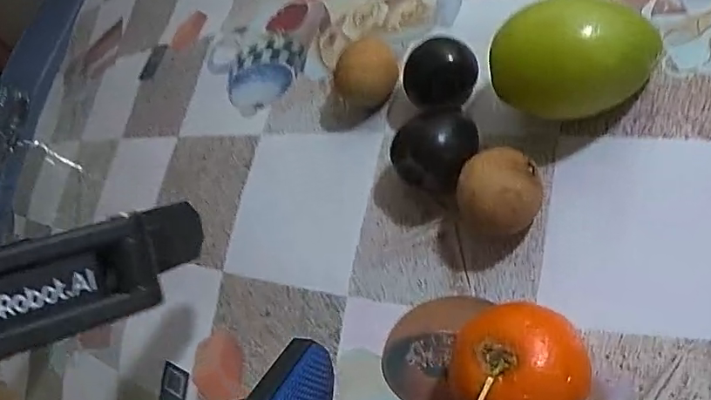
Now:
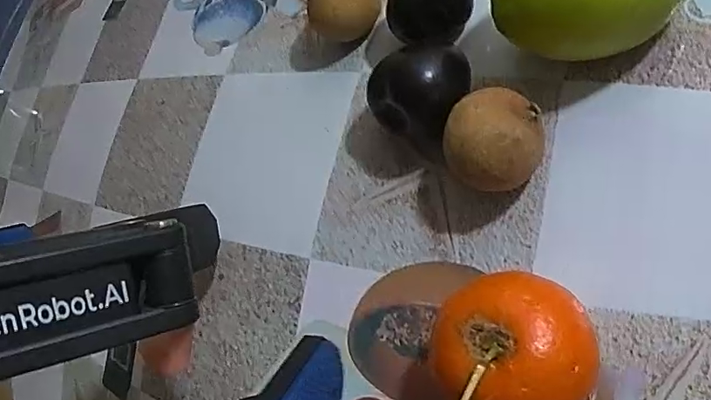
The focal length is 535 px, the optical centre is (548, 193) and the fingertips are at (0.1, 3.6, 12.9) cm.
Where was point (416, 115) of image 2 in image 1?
[432, 172]
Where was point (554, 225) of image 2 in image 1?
[552, 262]
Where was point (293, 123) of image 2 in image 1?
[325, 178]
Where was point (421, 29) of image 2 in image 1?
[434, 94]
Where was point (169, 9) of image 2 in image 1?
[203, 71]
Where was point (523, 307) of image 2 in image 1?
[525, 330]
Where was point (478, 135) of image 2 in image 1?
[485, 189]
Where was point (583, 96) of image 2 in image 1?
[575, 150]
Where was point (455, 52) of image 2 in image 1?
[464, 117]
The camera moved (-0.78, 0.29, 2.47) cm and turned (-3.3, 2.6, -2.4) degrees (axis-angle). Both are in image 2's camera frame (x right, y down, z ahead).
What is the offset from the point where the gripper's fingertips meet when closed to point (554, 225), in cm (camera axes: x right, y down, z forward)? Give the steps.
Match in image 1: (552, 262)
Lens distortion: small
With the camera's turn undone = (552, 262) rotated by (3.3, -2.6, 2.4) degrees = (526, 231)
Disparity in x = 526 − 554 = -28 px
Pixels from centre = 526 − 548 = -22 px
Depth = (focal length × move right − pixels from centre × move ahead) ÷ disparity = (535 × (-0.78) − (-22) × 2.47) ÷ (-28) = (-417.3 − (-54.34)) ÷ (-28) = -362.96 ÷ (-28) = 13.0 cm
Right of the camera = (x − centre x) × depth ÷ focal length = (554 − 548) × 13.0 ÷ 535 = 0.1 cm
Down from the camera = (y − centre y) × depth ÷ focal length = (225 − 193) × 13.0 ÷ 535 = 0.8 cm
Offset = (right, down, depth) − fingertips = (0.1, 0.8, 13.0) − (0.1, 3.6, 12.9) = (0.0, -2.8, 0.1) cm
Would closing now pinch that exact spot? no
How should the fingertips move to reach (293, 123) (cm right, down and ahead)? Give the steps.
Match in image 1: (325, 178)
Lens distortion: too large to triangulate
Estimated depth ≈ 16.2 cm
Right of the camera ≈ -8.5 cm
Down from the camera ≈ -2.3 cm
Offset = (right, down, depth) − fingertips = (-8.5, -2.3, 16.2) − (0.1, 3.6, 12.9) = (-8.6, -5.9, 3.3) cm
Would closing now pinch that exact spot? no
